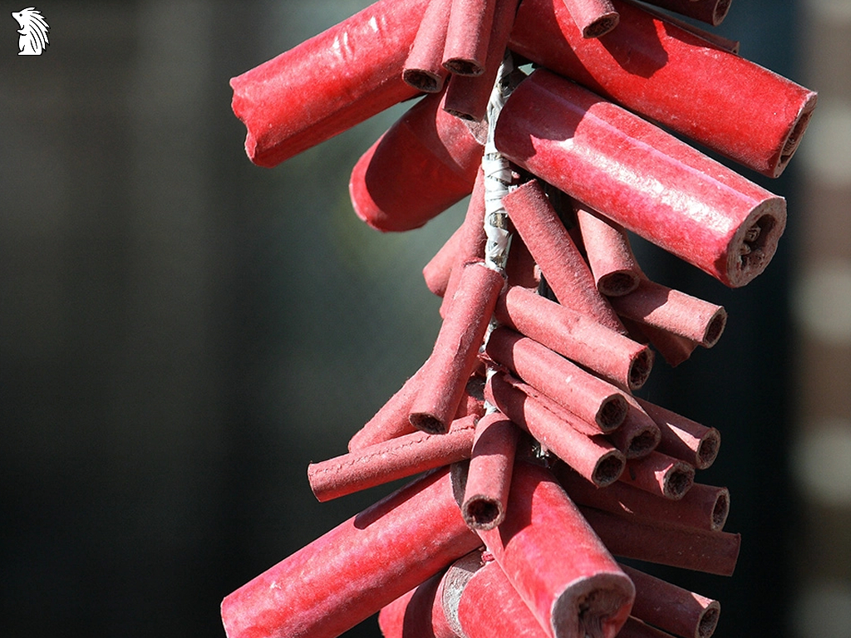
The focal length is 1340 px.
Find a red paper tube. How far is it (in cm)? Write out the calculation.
Position in the image: (641, 178)
Edge pixels: (506, 101), (772, 252)
Size in pixels = √((772 − 506)² + (252 − 101)²) = 306 px
Physical size ≈ 5.8 cm
Depth = focal length × physical size ÷ size in pixels = 1340 × 5.8 ÷ 306 = 25.4 cm
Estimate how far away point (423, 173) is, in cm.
32.2
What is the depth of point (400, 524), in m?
0.279
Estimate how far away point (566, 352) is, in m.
0.261
